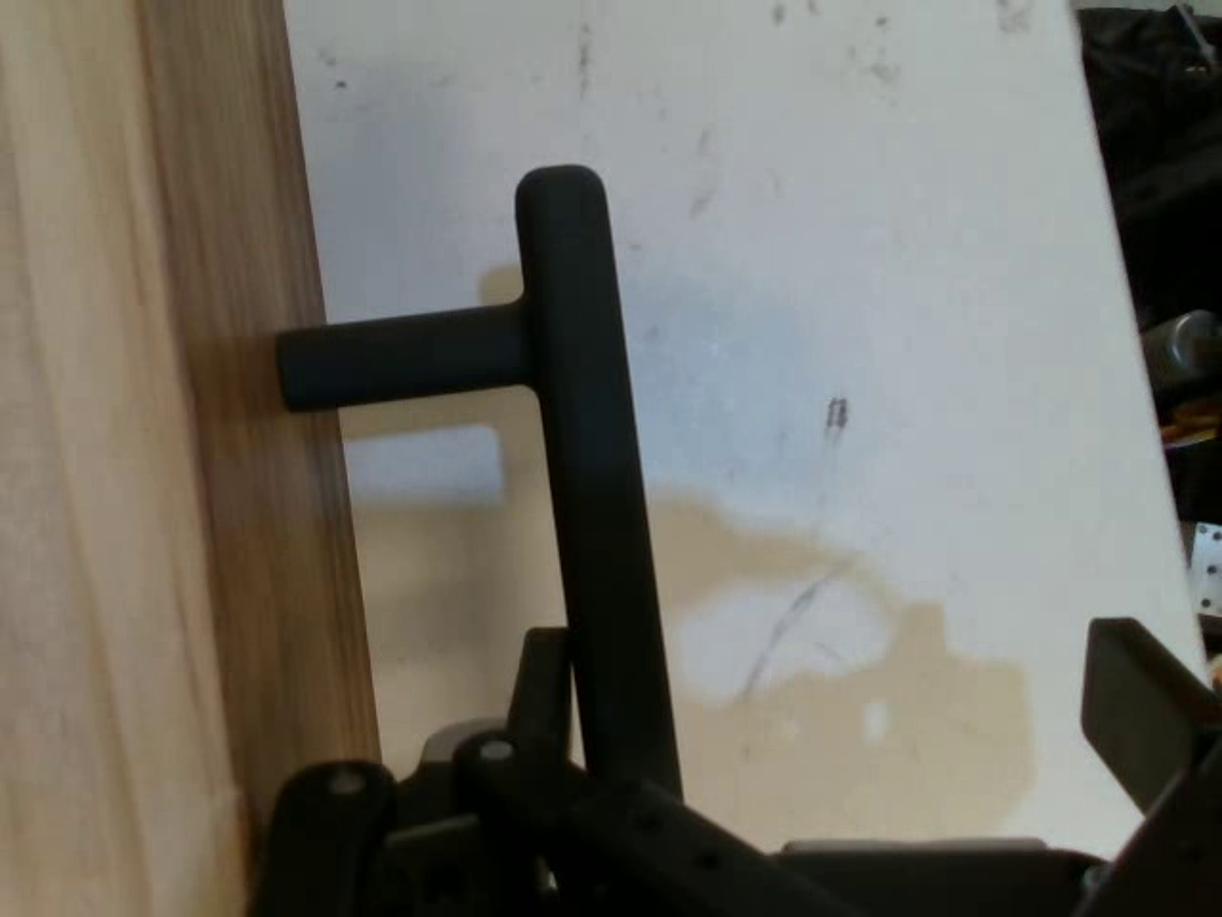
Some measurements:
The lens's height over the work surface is 26 centimeters.
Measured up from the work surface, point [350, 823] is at 14 centimeters.
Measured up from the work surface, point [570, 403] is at 7 centimeters.
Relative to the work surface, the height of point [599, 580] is 7 centimeters.
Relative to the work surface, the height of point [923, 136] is 0 centimeters.
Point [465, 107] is 0 centimeters above the work surface.
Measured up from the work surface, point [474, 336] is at 7 centimeters.
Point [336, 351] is 7 centimeters above the work surface.
